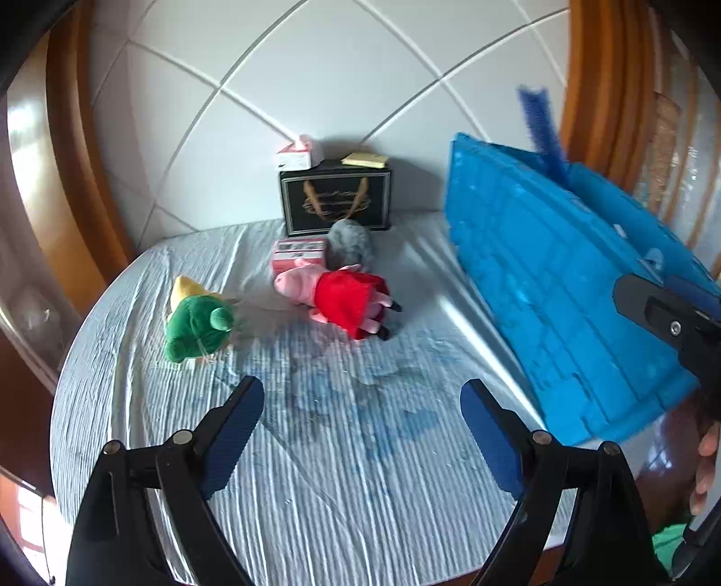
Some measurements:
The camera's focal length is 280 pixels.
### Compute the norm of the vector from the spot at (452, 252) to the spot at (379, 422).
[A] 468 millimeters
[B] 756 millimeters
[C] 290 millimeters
[A]

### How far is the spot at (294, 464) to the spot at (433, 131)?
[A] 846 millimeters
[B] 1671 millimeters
[A]

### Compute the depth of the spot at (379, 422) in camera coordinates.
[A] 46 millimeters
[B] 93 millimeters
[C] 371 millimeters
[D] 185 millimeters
[C]

